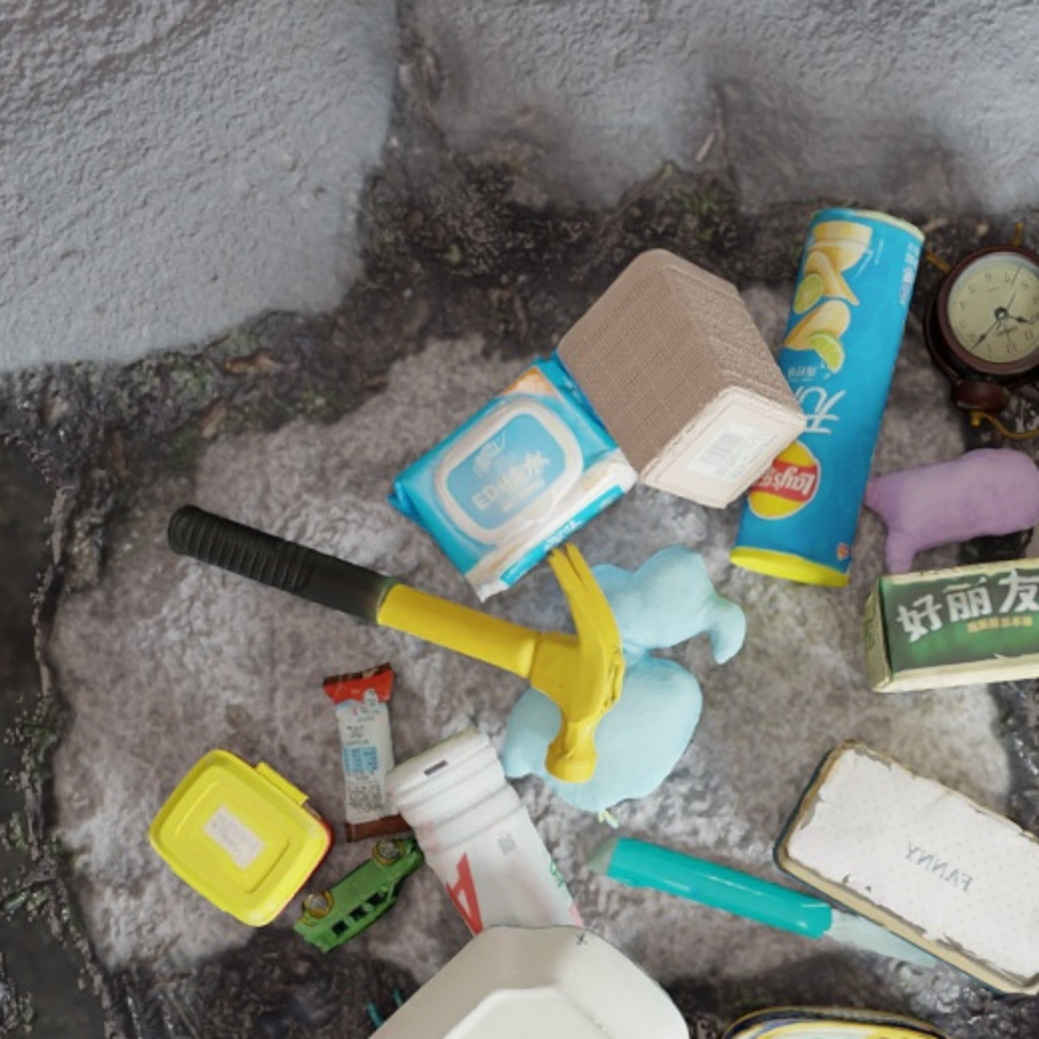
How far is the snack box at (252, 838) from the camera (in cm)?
108.4
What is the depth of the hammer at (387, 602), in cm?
107.1
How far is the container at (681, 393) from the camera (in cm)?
104.4
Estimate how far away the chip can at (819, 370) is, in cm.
107.4
